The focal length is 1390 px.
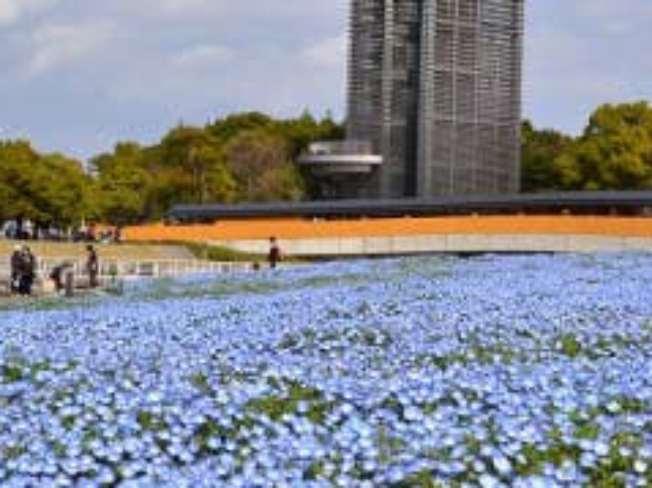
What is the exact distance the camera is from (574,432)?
8.00 metres

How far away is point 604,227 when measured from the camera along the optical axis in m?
61.4

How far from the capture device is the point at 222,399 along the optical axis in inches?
359

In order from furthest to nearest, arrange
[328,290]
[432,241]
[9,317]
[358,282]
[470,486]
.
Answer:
[432,241]
[358,282]
[328,290]
[9,317]
[470,486]

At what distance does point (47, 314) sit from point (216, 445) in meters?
9.75

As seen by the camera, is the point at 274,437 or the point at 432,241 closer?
the point at 274,437

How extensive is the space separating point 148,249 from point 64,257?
502 centimetres

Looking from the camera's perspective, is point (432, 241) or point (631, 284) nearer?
point (631, 284)

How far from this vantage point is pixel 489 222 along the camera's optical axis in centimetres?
6356

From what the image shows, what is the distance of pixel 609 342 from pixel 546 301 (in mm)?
3603

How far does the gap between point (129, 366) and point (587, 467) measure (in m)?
4.58

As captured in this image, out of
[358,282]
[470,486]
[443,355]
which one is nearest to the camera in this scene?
[470,486]

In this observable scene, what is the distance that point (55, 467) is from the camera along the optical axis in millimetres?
7412

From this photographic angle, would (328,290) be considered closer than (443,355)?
No

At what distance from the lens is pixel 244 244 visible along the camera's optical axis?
69.6m

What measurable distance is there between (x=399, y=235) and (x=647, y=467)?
58805 mm

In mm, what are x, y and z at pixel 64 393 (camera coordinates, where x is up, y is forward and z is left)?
(-1028, 9873, 1788)

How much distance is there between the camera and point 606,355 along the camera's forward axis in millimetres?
11430

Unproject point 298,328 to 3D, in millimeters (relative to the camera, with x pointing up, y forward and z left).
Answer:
(-831, 13859, 257)

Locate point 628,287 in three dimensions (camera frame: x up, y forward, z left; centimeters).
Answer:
(-58, 1798, -397)

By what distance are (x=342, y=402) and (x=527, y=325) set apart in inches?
159

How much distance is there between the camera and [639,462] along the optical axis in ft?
23.7

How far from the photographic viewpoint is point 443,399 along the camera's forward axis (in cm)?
926
